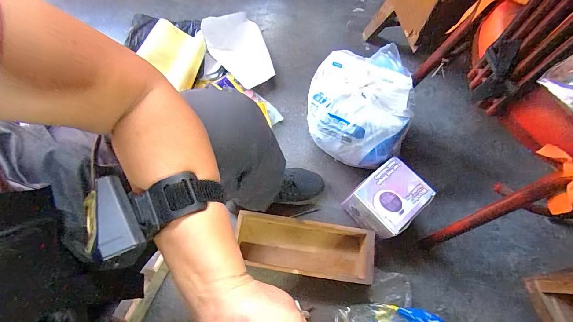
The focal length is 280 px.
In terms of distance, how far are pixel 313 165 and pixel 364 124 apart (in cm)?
19.6

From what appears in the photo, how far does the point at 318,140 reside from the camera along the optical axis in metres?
0.691

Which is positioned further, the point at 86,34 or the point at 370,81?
the point at 370,81

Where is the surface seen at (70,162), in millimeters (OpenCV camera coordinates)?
(-235, 1, 304)

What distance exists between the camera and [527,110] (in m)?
0.363

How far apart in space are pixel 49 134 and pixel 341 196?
0.594 m

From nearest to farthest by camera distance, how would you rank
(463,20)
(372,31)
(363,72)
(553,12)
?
(553,12), (463,20), (363,72), (372,31)

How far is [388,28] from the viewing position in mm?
873

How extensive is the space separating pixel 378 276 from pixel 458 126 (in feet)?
1.651

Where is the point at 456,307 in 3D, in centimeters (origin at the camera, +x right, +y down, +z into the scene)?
(38.8, 33.4, 63.9)

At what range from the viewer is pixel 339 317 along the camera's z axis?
60.9cm

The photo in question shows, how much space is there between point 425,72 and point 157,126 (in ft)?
1.888

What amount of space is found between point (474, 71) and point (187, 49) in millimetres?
791

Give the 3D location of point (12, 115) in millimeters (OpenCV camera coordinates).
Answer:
(-185, -31, 189)

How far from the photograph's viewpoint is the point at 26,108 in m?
0.187

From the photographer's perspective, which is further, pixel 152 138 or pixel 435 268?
pixel 435 268

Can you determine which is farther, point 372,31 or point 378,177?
point 372,31

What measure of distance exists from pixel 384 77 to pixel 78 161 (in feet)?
1.839

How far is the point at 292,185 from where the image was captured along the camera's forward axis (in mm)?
673

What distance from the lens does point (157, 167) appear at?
0.234 m

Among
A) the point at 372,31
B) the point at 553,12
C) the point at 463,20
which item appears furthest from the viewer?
the point at 372,31

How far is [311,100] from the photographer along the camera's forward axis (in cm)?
65.2

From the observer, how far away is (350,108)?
62.4 centimetres
